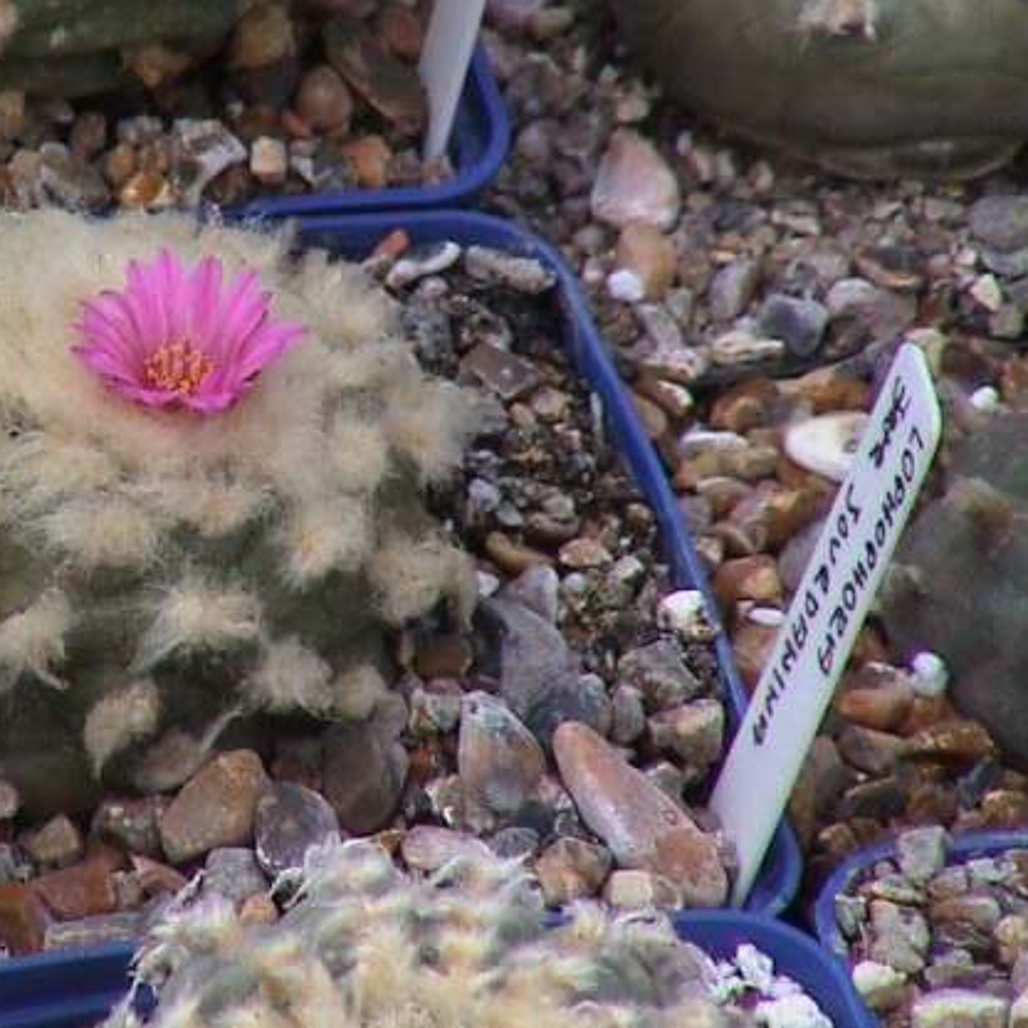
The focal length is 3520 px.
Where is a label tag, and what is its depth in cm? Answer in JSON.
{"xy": [829, 611], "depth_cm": 30.2}
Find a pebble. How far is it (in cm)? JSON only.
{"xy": [638, 816], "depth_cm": 32.5}
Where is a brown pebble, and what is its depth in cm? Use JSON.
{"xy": [213, 806], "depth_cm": 32.0}
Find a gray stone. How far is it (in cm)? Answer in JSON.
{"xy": [362, 774], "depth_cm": 32.5}
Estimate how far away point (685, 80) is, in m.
0.399
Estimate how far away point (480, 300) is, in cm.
37.8
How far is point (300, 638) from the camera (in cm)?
31.9
